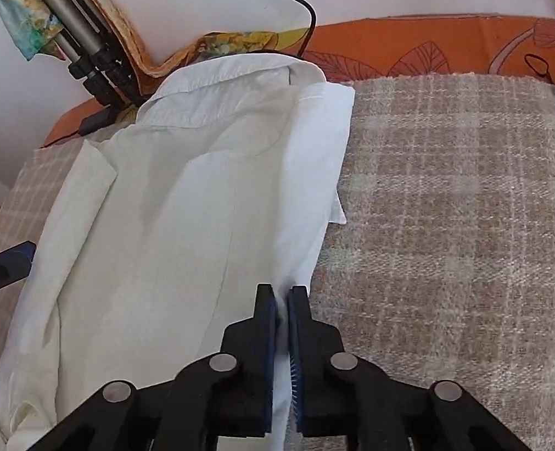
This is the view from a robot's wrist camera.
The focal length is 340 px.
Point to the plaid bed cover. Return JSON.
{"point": [520, 275]}
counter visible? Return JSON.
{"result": false}
